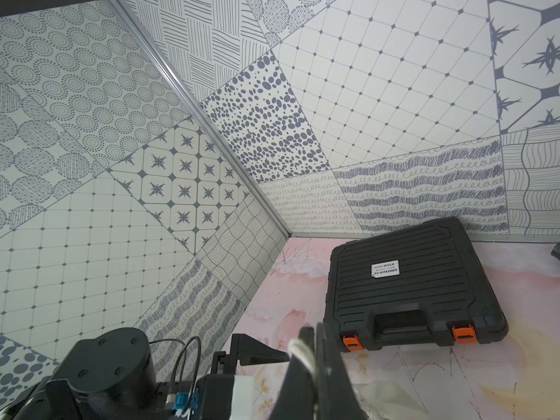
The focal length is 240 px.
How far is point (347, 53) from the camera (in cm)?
49.9
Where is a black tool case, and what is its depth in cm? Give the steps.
Position in the image: (426, 299)
Edge pixels: (328, 289), (487, 279)
Apparent size = √((487 − 328)² + (289 − 279)²) = 159 px
Physical size ≈ 35.7 cm
Distance = focal length × physical size / apparent size = 240 × 35.7 / 159 = 53.9 cm
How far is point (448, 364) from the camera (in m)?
0.464
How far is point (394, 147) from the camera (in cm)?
58.8
